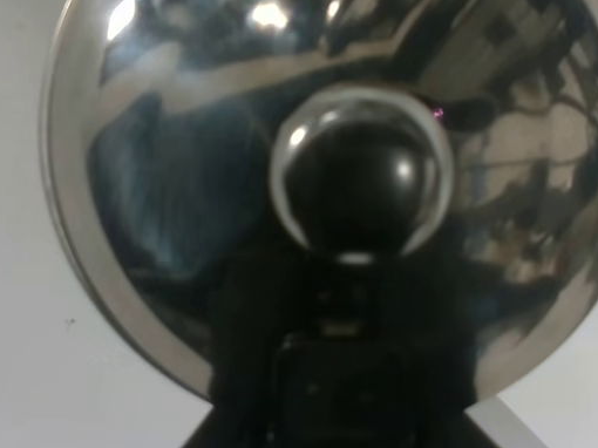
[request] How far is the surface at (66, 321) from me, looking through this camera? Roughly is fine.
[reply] approximately 36 cm
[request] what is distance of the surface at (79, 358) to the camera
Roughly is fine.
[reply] approximately 36 cm
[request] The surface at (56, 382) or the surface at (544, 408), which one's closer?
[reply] the surface at (56, 382)
